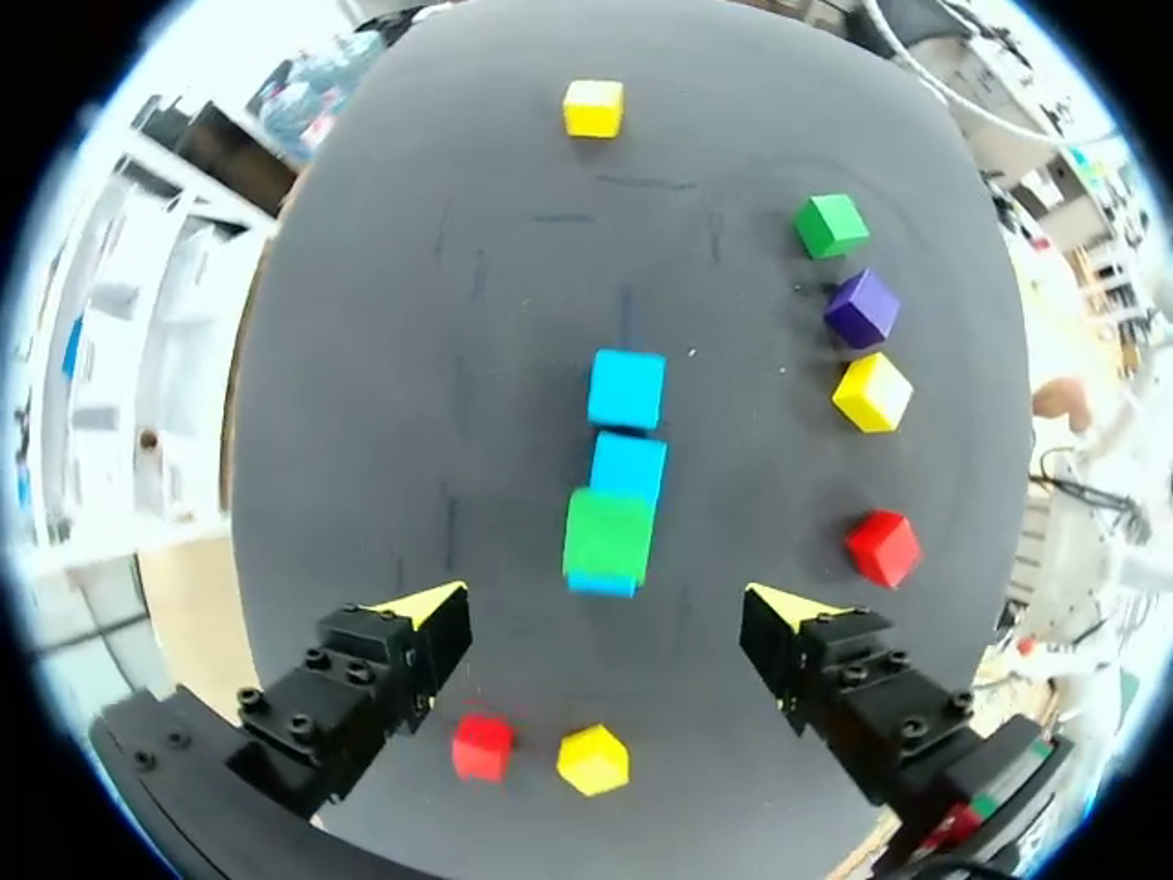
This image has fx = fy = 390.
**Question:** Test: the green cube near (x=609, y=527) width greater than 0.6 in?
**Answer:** Yes

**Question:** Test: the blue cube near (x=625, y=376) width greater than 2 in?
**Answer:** No

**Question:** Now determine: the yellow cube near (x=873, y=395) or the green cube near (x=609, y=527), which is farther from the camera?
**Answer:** The yellow cube

